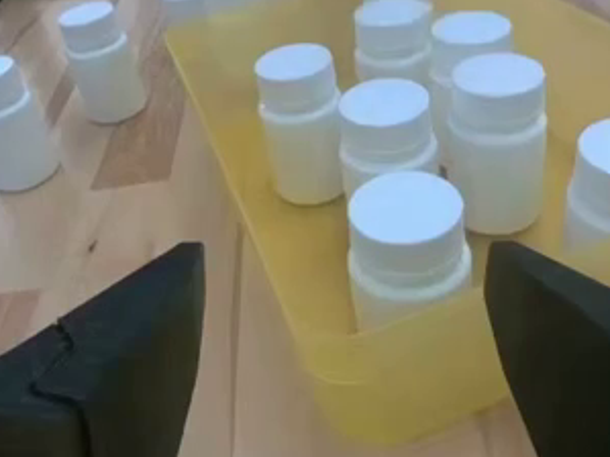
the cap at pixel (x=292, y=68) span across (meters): 0.035
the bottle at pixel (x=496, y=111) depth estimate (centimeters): 25.5
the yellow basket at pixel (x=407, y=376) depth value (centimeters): 19.6
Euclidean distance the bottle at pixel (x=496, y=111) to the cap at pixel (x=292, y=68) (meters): 0.092
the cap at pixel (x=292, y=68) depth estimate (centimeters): 29.8
